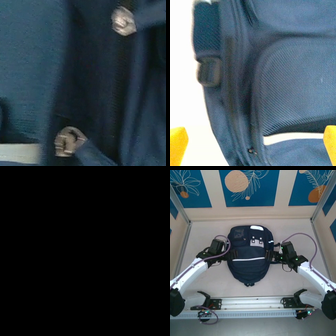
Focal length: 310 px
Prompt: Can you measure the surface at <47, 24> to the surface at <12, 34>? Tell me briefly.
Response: That's roughly 0.9 in.

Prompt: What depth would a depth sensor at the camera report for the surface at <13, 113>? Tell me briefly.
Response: Looks like 6.8 in.

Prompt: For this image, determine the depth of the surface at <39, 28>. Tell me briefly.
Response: 6.8 in, roughly.

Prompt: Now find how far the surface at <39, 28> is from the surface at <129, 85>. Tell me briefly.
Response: About 2.3 in, straight-line.

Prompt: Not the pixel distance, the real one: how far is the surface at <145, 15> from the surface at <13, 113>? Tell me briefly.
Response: roughly 3.4 in

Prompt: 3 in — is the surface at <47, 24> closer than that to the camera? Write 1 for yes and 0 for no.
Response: 0

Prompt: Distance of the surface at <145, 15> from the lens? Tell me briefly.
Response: About 6.0 in.

